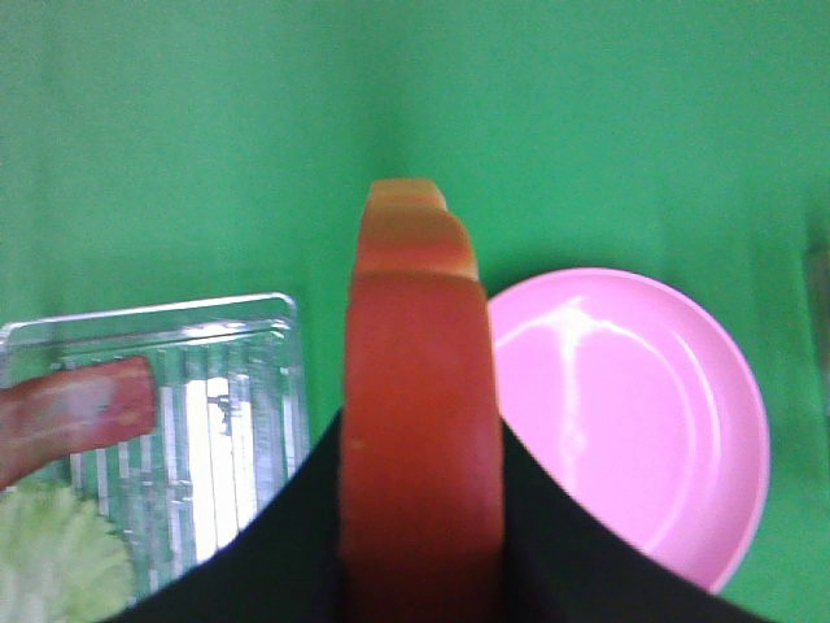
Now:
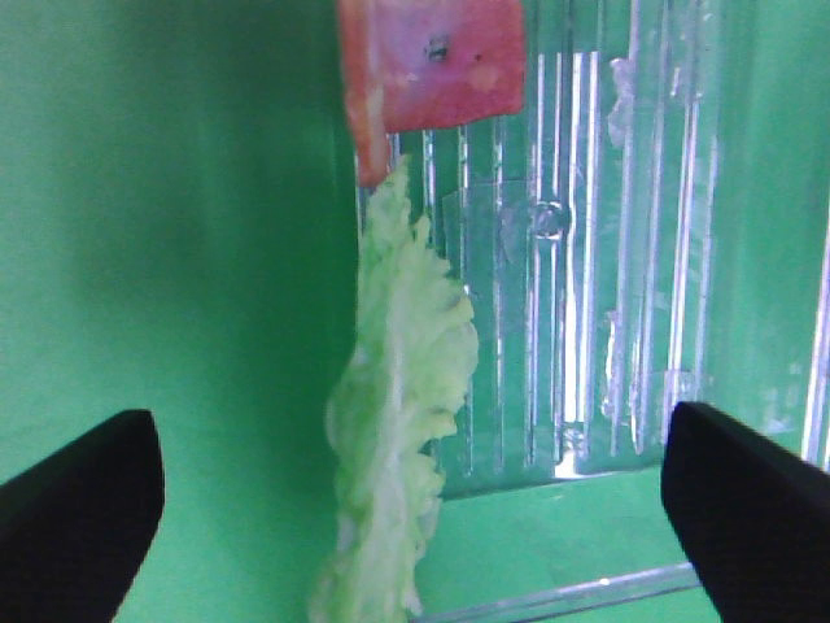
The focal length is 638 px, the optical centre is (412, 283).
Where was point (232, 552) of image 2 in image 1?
out of view
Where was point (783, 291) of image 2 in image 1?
hidden
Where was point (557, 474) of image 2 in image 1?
out of view
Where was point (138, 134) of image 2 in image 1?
out of view
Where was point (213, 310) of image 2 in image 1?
out of view
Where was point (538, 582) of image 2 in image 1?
out of view
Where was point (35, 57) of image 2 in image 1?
out of view
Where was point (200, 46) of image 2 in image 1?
out of view
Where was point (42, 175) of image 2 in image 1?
out of view
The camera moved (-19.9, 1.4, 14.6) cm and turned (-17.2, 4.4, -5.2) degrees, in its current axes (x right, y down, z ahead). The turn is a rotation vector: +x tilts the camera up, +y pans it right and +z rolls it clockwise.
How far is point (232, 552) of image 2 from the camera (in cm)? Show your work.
Match in image 1: out of view, so can't triangulate
Estimated depth ≈ 20.2 cm
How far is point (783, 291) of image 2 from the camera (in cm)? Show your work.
Match in image 1: hidden, so can't triangulate
Estimated depth ≈ 23.5 cm
